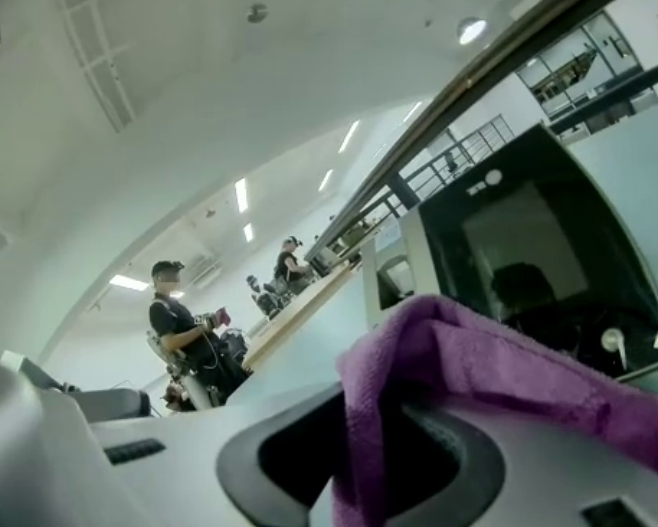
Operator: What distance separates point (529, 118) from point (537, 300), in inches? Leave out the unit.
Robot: 275
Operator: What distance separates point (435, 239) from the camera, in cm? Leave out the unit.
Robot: 12
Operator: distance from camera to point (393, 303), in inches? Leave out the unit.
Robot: 6
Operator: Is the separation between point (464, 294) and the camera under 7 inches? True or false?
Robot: True.
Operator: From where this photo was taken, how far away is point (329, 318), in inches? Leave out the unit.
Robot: 21
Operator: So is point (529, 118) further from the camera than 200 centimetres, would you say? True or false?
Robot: True.
